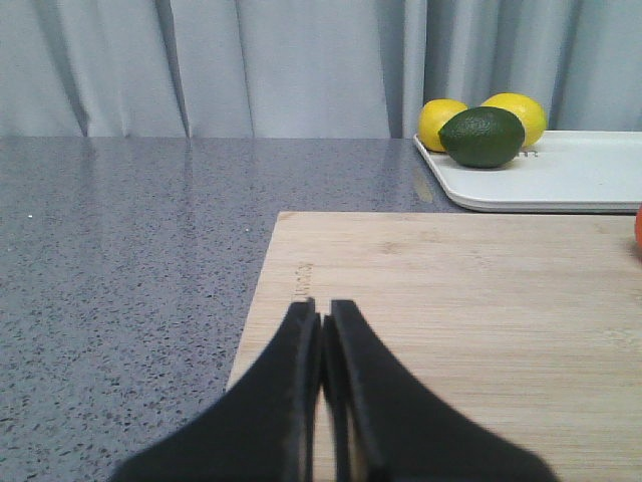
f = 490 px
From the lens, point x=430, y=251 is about 12.7 inches away.
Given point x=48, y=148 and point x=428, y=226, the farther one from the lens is point x=48, y=148.
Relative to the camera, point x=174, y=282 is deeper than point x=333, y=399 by 8.4 inches.
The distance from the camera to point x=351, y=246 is 12.9 inches.
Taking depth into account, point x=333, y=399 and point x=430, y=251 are 9.1 inches apart.
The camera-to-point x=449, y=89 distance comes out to 26.9 inches.
